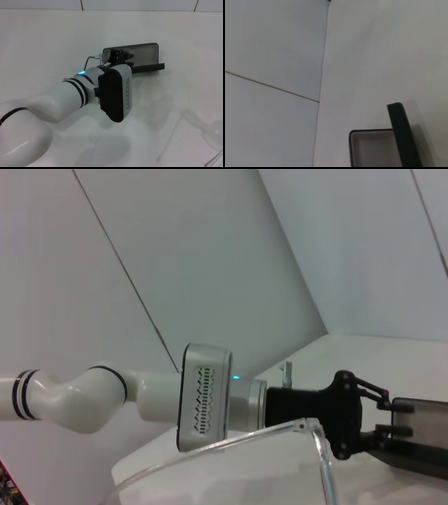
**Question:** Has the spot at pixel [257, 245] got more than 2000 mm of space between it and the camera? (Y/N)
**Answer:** N

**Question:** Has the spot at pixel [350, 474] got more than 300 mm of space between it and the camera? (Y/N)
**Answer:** Y

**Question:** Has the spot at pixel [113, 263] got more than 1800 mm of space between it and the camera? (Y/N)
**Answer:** N

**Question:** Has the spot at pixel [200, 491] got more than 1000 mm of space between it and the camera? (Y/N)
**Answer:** N

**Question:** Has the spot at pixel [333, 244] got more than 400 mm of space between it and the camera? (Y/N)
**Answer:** Y

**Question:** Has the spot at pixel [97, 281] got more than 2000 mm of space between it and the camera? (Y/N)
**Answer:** N

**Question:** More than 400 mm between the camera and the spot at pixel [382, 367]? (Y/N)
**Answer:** Y

